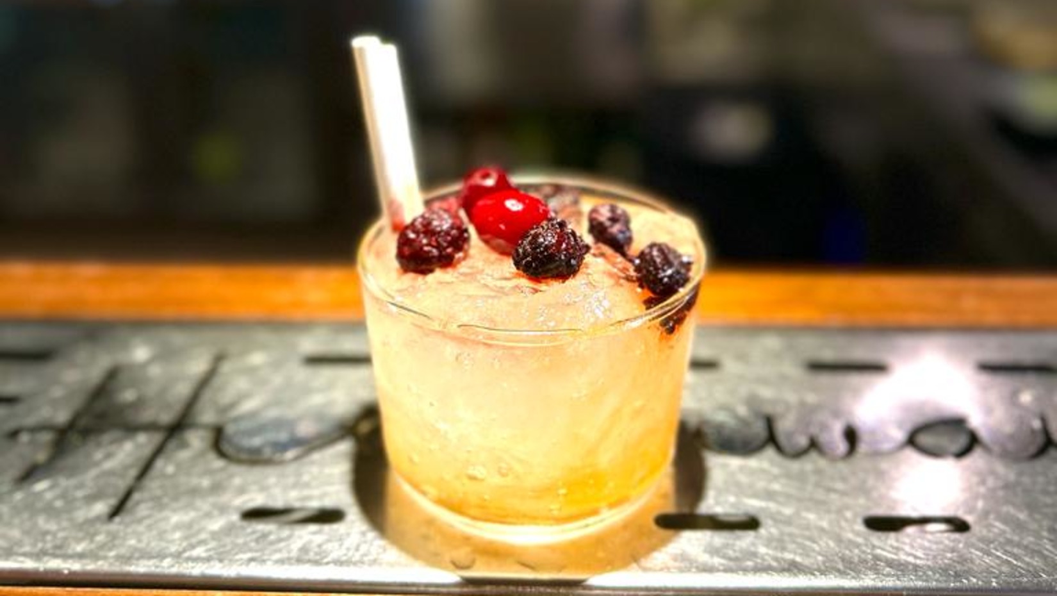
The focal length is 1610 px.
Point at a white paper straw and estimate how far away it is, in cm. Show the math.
Position in the image: (388, 129)
Endpoints: (371, 36), (405, 222)
Size in the image = sqrt((405 - 371)^2 + (222 - 36)^2) = 189 px
Actual size: about 4.9 cm
Depth = focal length * actual size / size in the image = 1610 * 4.9 / 189 = 41.7 cm
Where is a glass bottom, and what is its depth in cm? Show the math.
Position in the image: (532, 529)
Endpoints: (407, 493), (648, 500)
Size in the image = sqrt((648 - 407)^2 + (500 - 493)^2) = 241 px
Actual size: about 6.2 cm
Depth = focal length * actual size / size in the image = 1610 * 6.2 / 241 = 41.4 cm
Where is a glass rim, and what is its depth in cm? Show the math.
Position in the image: (546, 333)
Endpoints: (362, 286), (705, 250)
Size in the image = sqrt((705 - 362)^2 + (286 - 250)^2) = 345 px
Actual size: about 8.6 cm
Depth = focal length * actual size / size in the image = 1610 * 8.6 / 345 = 40.1 cm
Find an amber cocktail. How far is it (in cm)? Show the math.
Position in the image: (532, 370)
Endpoints: (392, 468), (703, 252)
Size in the image = sqrt((703 - 392)^2 + (468 - 252)^2) = 379 px
Actual size: about 9.4 cm
Depth = focal length * actual size / size in the image = 1610 * 9.4 / 379 = 39.9 cm
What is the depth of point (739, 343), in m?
0.51
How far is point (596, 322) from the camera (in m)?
0.39
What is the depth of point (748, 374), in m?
0.49
